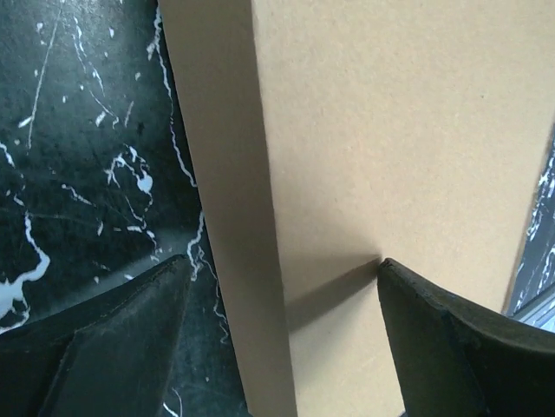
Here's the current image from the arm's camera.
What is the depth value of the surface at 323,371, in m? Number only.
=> 0.150
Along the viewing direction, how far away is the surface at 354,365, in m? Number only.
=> 0.162
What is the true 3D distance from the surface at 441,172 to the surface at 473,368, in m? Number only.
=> 0.096
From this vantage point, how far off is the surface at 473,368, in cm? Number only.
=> 6.8
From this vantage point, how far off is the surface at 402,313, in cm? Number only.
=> 11.0
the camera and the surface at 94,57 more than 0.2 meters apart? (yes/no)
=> No.
